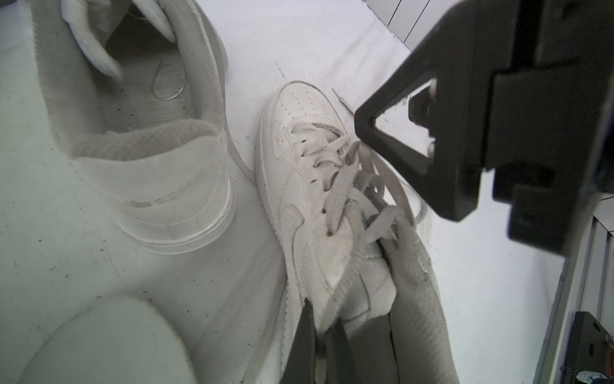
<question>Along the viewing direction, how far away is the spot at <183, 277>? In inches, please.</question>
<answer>6.1 inches</answer>
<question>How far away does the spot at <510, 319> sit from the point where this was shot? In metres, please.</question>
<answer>0.235 metres</answer>
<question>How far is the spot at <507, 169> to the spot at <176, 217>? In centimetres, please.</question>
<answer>14.1 centimetres</answer>
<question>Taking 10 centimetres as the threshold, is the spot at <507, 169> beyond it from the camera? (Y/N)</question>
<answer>N</answer>
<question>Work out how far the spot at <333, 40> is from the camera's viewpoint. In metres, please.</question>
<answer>0.329 metres</answer>
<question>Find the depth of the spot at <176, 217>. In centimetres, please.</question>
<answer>11.0 centimetres</answer>
